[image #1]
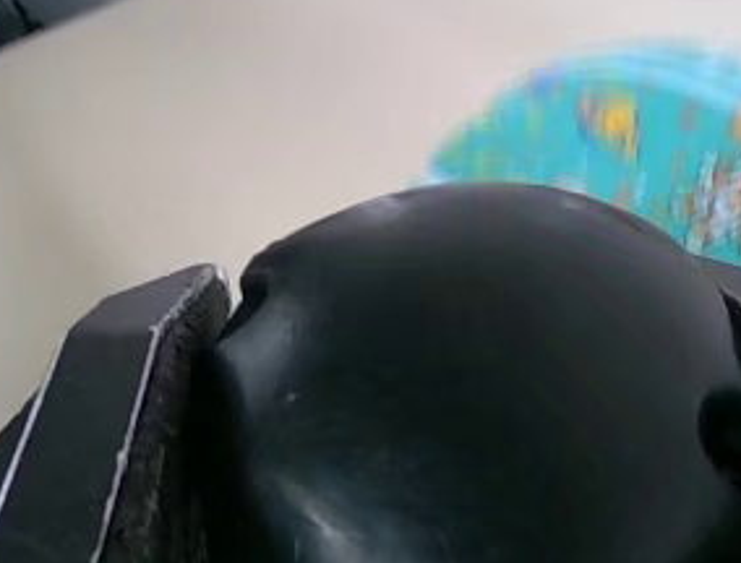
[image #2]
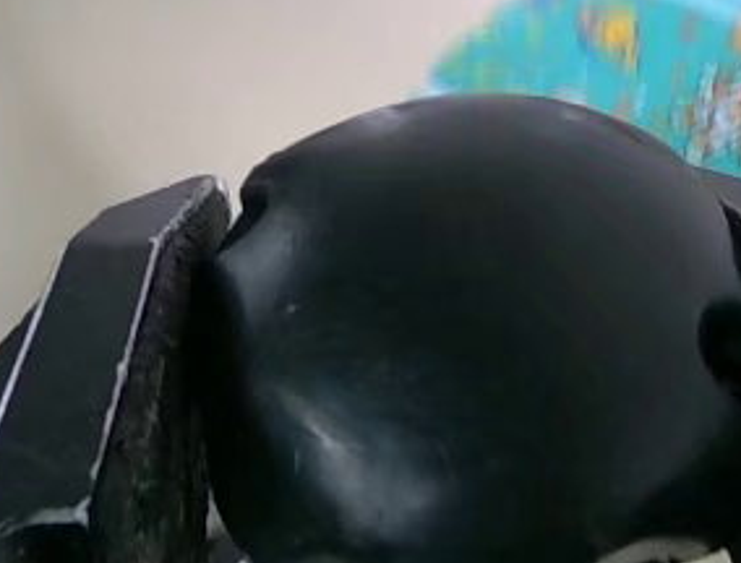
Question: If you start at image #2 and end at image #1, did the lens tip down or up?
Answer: up

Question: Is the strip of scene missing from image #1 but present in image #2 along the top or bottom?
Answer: bottom

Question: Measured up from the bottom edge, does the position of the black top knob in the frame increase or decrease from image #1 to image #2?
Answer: increase

